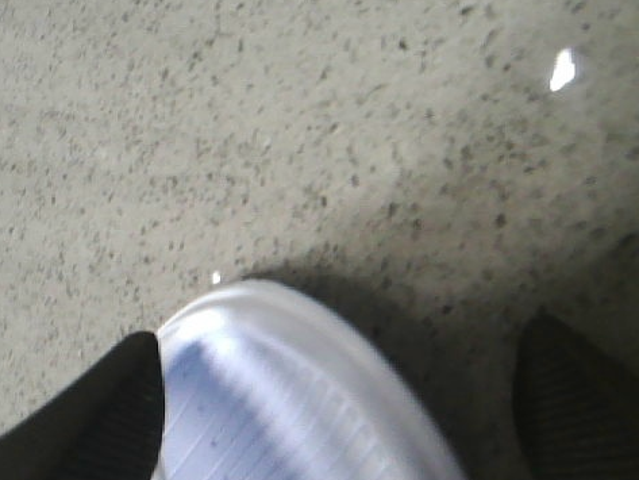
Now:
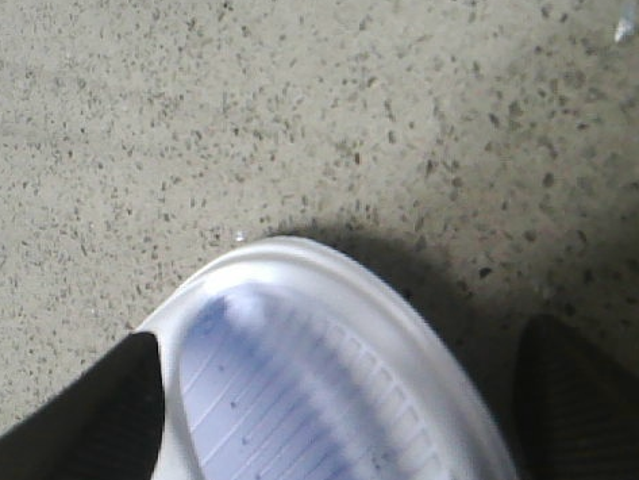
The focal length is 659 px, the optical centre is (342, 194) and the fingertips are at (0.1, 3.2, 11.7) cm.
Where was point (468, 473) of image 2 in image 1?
out of view
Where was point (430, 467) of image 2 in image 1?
out of view
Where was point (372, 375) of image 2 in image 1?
[338, 416]
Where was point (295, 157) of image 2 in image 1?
[266, 200]
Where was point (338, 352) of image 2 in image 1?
[307, 394]
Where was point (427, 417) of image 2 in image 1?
[391, 456]
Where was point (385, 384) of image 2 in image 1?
[351, 425]
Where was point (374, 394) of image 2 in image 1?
[342, 434]
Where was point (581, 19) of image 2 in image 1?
[522, 69]
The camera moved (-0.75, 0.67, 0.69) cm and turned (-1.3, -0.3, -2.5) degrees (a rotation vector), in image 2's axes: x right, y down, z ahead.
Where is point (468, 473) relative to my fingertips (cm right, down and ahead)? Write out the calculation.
Match in image 1: out of view, so can't triangulate
Estimated depth ~ 10.7 cm
Right of the camera = (x - centre x) * depth / focal length = (468 - 342) * 10.7 / 659 = 2.0 cm
Down from the camera = (y - centre y) * depth / focal length = (473 - 194) * 10.7 / 659 = 4.5 cm
From the fingertips = (right, down, depth) - fingertips = (2.0, 4.5, 10.7) - (0.1, 3.2, 11.7) = (1.9, 1.3, -1.0) cm
Is that point where the fingertips would close? yes
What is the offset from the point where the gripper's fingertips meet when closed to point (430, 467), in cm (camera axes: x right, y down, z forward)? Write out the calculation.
Match in image 1: out of view, so can't triangulate
Estimated depth ~ 11.8 cm
Right of the camera = (x - centre x) * depth / focal length = (430 - 342) * 11.8 / 659 = 1.6 cm
Down from the camera = (y - centre y) * depth / focal length = (467 - 194) * 11.8 / 659 = 4.9 cm
From the fingertips = (right, down, depth) - fingertips = (1.6, 4.9, 11.8) - (0.1, 3.2, 11.7) = (1.5, 1.7, 0.1) cm
Is that point where the fingertips would close? maybe
